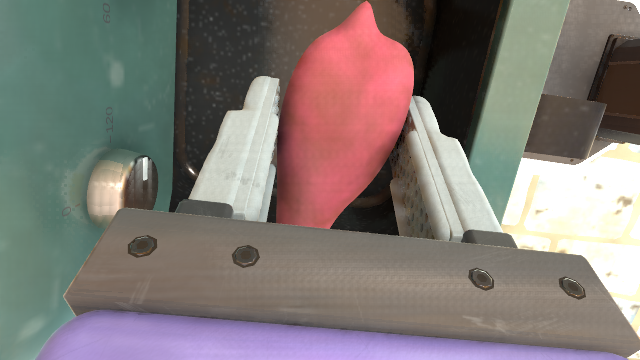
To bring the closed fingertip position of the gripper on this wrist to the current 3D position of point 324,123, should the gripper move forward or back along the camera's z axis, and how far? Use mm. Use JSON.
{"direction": "back", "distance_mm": 24}

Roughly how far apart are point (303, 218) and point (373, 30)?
0.075 meters

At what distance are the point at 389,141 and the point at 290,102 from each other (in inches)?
1.55

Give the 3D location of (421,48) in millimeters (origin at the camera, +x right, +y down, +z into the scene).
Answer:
(89, -116, 309)

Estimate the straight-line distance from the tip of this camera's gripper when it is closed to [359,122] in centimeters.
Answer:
2.8

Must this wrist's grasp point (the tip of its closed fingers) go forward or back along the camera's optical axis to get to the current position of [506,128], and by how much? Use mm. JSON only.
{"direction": "forward", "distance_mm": 42}

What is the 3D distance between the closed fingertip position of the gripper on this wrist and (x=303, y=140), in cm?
2.7

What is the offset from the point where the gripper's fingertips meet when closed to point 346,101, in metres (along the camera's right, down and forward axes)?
(0.002, 0.000, -0.027)

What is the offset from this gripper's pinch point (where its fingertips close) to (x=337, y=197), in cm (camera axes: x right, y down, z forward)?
(-0.1, 3.4, -1.4)

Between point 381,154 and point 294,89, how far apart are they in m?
0.040

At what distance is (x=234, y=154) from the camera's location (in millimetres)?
98

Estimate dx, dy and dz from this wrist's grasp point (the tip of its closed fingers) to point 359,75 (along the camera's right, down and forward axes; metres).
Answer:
(0.006, -0.009, -0.028)

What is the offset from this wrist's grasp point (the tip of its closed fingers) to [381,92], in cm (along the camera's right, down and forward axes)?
(1.4, -0.3, -2.9)

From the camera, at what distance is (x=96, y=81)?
122mm

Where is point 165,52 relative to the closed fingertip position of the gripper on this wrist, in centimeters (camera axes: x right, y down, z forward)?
(-8.2, -3.5, 2.0)

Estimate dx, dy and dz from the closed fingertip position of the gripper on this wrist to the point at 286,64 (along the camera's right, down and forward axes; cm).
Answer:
(-3.7, -7.6, 16.4)

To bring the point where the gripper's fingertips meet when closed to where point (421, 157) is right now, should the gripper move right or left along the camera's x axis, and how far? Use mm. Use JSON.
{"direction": "right", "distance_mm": 25}

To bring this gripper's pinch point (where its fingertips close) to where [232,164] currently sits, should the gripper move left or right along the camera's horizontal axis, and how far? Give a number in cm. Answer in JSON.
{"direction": "left", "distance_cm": 3.1}

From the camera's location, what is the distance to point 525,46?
0.181 m

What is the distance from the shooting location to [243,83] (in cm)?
32.0
